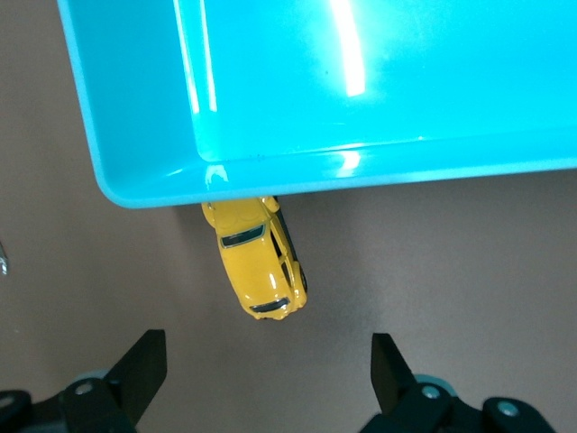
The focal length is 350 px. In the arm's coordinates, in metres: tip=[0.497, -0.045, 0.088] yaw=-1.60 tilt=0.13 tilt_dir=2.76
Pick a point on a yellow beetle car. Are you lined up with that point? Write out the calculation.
Yellow beetle car: pixel (265, 272)
Where the gripper would land: (279, 295)
Error right in the picture ≈ -0.008 m
Error up in the picture ≈ 0.017 m
Picture right, in the arm's axes = (cos(yaw), sin(yaw)) = (cos(-1.60), sin(-1.60)) = (-0.029, -1.000)
Picture up, in the arm's axes = (-sin(yaw), cos(yaw)) = (1.000, -0.029)
Move = error right × picture right + error up × picture up = -0.008 × (-0.029, -1.000) + 0.017 × (1.000, -0.029) = (0.017, 0.008) m
New position = tip + move = (0.497, -0.045) + (0.017, 0.008) = (0.514, -0.037) m
Distance to move = √(0.017² + 0.008²) = 0.019 m
Lined up (within 0.02 m)? 0.019 < 0.02, so yes
